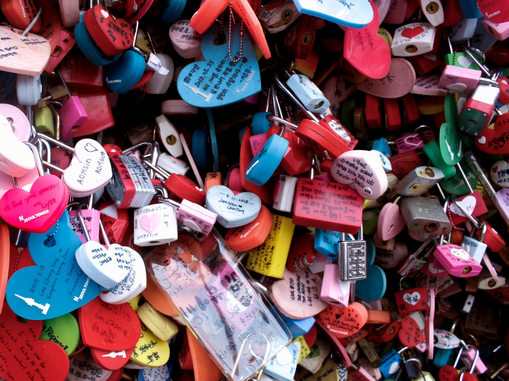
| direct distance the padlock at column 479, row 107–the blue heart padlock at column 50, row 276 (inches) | 16 |
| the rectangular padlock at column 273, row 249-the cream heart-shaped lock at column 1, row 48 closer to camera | cream heart-shaped lock |
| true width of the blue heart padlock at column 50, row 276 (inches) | 3 |
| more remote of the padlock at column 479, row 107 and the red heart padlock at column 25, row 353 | padlock |
